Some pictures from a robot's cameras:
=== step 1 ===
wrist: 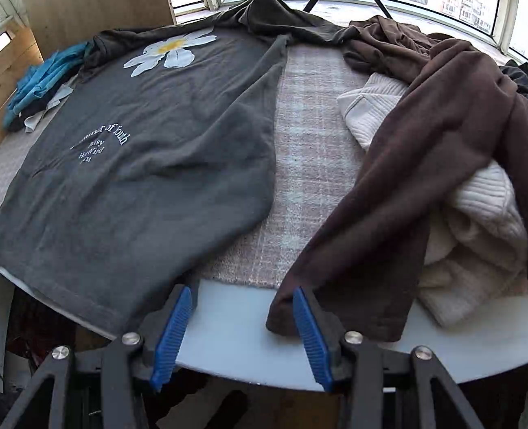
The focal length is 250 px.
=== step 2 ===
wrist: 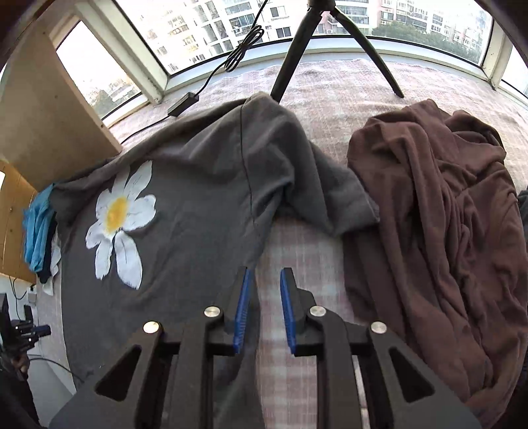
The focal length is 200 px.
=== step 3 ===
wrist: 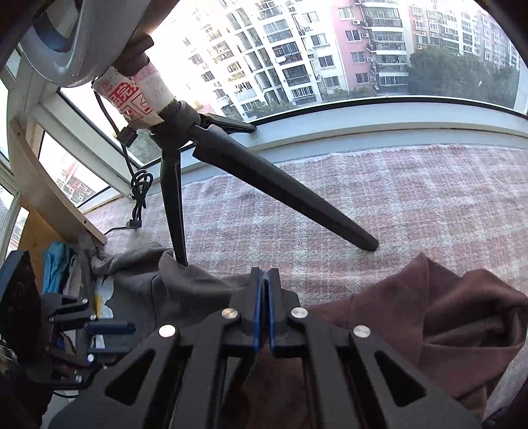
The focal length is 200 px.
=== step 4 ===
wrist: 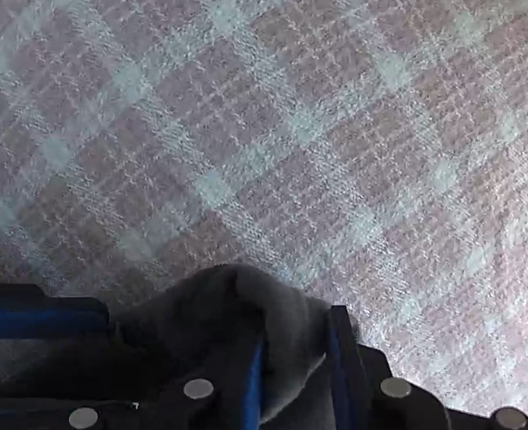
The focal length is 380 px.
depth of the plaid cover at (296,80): 144 mm
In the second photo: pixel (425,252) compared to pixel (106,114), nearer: pixel (425,252)
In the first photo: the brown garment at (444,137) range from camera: 119 mm
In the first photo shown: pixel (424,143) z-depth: 125 mm
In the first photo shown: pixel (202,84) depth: 284 mm
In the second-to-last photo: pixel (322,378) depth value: 46 mm
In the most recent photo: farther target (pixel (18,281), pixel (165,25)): pixel (18,281)
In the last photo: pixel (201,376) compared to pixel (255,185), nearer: pixel (201,376)
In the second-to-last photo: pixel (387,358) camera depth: 51 mm
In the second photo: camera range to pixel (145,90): 313 mm
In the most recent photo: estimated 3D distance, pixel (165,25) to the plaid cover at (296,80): 56 mm
